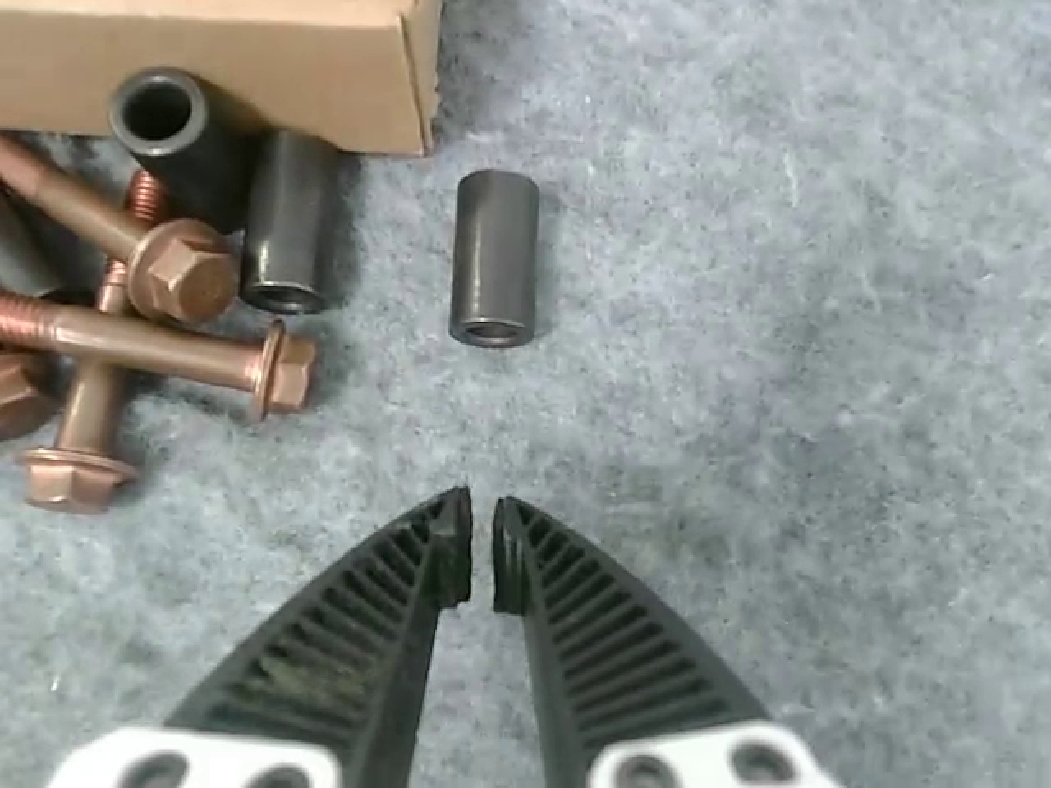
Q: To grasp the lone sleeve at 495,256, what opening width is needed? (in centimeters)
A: Around 1.8 cm, I'd say.
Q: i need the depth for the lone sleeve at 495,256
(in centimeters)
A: 15.6 cm from the camera.
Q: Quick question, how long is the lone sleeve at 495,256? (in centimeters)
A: I'd guess 3.8 cm.
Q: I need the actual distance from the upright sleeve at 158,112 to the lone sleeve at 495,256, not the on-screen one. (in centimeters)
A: They're about 7.1 cm apart.
